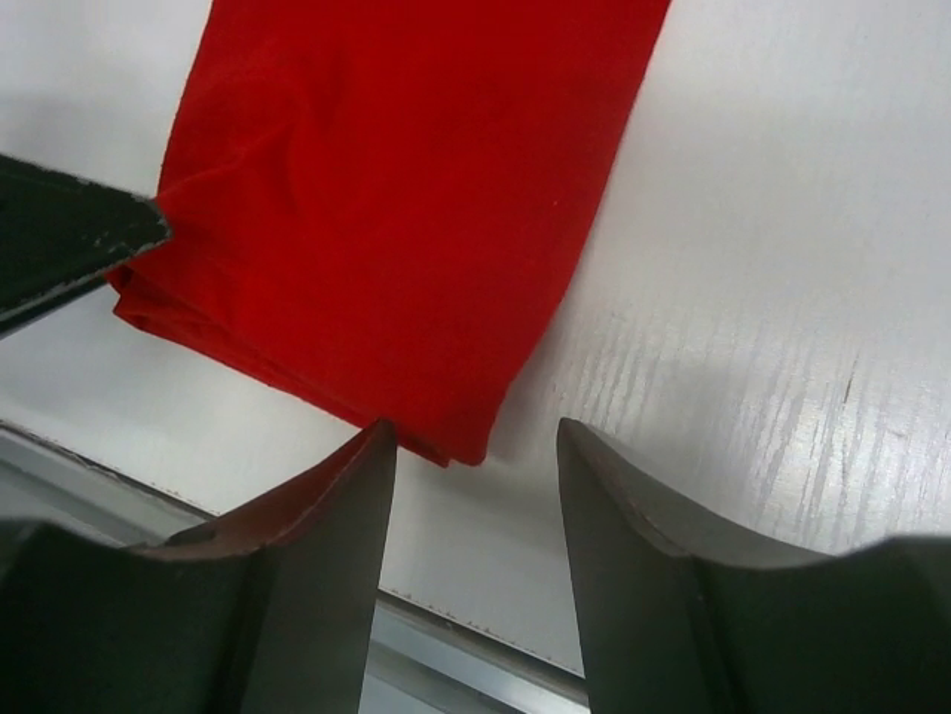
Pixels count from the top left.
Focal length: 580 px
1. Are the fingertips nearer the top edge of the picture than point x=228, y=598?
yes
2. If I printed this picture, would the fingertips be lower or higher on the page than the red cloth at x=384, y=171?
lower
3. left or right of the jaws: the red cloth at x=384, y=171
left
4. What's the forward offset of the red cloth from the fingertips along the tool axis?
3.3 inches
